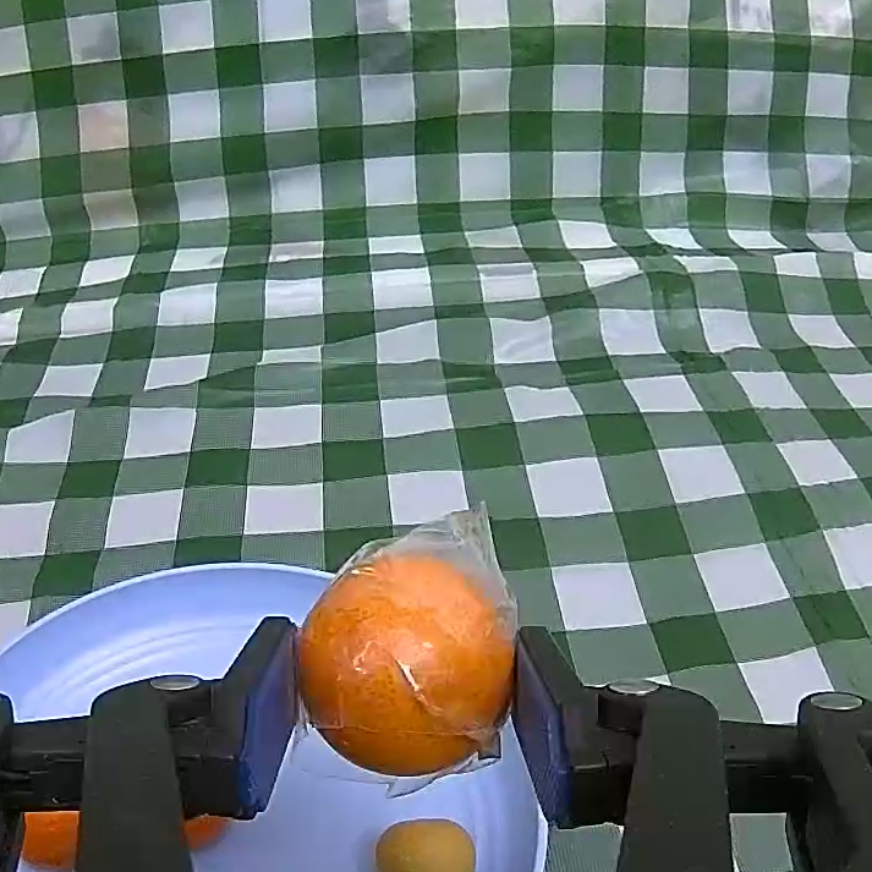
1. If paint floods the photo upward from the bottom, does the small yellow fruit at pixel (417, 854) stay clear of it longer than the orange-yellow fruit at pixel (404, 650)?
no
2. With y measured upward from the image's bottom edge, which of the small yellow fruit at pixel (417, 854) or the orange-yellow fruit at pixel (404, 650) comes first when sorting by y ascending?
the small yellow fruit
